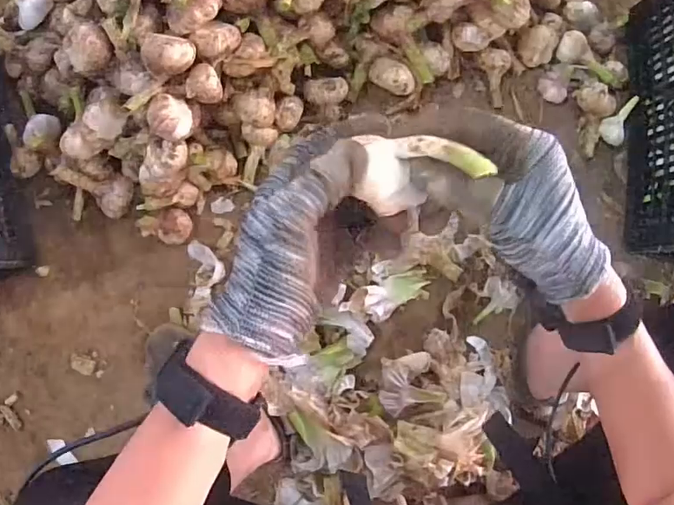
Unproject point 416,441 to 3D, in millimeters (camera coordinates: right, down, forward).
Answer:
(106, 246, 667)

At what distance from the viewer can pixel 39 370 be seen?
69.9 cm

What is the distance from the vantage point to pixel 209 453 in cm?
27.4

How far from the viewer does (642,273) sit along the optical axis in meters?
0.753

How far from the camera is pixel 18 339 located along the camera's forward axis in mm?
697

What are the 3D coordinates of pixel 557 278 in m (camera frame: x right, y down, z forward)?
(0.124, 0.012, 0.283)

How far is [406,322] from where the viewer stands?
2.440 feet

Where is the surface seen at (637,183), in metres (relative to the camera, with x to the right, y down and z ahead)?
(0.479, -0.125, 0.754)

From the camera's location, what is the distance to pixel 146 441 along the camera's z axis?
0.254m

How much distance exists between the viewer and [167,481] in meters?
0.255

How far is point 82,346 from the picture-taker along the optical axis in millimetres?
707

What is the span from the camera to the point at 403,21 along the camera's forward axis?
636 mm
